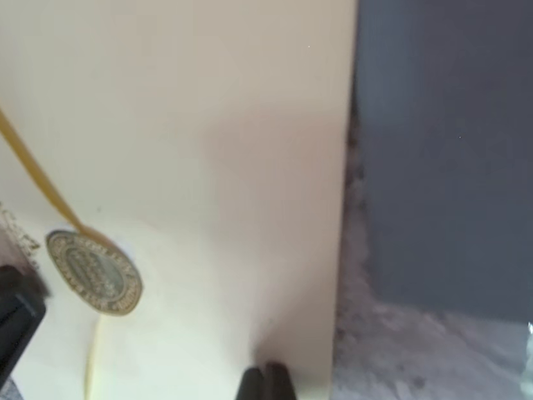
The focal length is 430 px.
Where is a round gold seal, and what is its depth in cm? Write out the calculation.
Pixel: (99, 272)
Opposite edges: (55, 231), (134, 307)
Apparent size = sqrt((134 - 55)**2 + (307 - 231)**2) = 110 px
True size ~ 2.5 cm
Distance = focal length * true size / apparent size = 430 * 2.5 / 110 = 9.8 cm
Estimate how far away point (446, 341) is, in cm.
7.4
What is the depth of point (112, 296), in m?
0.104
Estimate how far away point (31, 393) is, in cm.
16.1
